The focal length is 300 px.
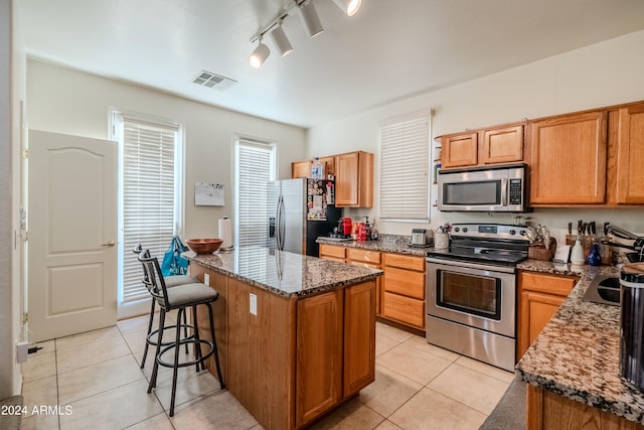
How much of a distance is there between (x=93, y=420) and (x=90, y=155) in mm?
2647

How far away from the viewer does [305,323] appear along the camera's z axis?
1.71 meters

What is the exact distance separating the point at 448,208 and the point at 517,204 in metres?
0.66

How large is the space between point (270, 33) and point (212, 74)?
1171 mm

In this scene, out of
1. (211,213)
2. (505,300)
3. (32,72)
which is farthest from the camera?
(211,213)

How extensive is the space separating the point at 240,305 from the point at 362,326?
2.80 ft

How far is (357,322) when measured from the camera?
2041mm

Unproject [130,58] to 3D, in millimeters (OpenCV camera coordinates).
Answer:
(-1937, -1576, 3023)

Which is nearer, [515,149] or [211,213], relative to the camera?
[515,149]

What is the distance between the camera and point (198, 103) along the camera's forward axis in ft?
14.0

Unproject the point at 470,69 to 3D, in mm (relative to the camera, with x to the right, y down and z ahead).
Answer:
(1582, -1544, 3189)

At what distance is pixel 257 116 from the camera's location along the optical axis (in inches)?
192

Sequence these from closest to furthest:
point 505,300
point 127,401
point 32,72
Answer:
1. point 127,401
2. point 505,300
3. point 32,72

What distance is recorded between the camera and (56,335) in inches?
123

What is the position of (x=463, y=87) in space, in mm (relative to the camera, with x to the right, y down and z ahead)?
(1667, -1506, 3527)

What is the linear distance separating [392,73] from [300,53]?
3.47ft

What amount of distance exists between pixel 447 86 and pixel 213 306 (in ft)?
11.5

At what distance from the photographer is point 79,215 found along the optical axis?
3256mm

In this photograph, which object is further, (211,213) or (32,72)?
(211,213)

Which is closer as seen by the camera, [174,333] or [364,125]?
[174,333]

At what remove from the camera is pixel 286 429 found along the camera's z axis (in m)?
1.68

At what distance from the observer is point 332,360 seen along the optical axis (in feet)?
6.17

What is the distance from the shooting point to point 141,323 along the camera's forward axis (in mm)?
3555
